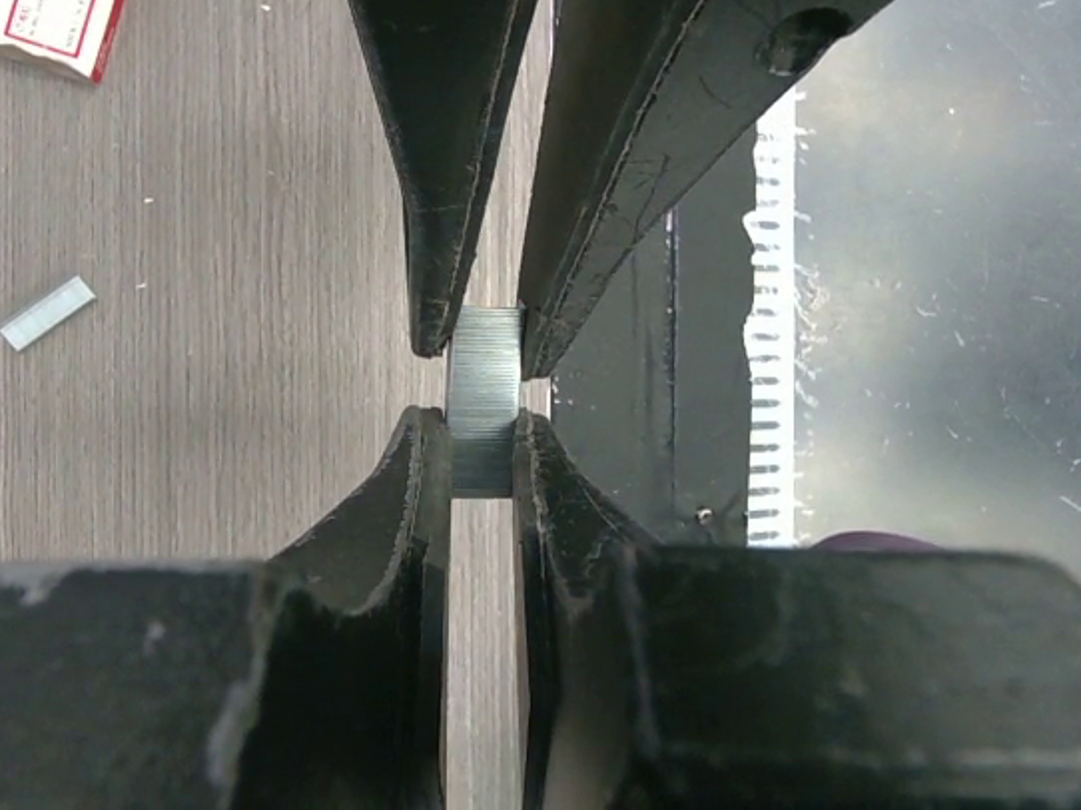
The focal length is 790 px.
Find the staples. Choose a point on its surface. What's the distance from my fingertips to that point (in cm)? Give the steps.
Where the fingertips would meet: at (478, 431), depth ≈ 14.9 cm
Staples: at (487, 390), depth ≈ 13.7 cm
Ahead = object depth − fingertip depth = 13.7 − 14.9 = -1.2 cm
Right of the fingertips ≈ 0.2 cm
Down from the fingertips ≈ -0.9 cm
Total distance = √(ahead² + right² + down²) = √((-1.2)² + 0.2² + (-0.9)²) = 1.5 cm
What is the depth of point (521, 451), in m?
0.12
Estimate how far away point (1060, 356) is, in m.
0.43
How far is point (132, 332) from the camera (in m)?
0.31
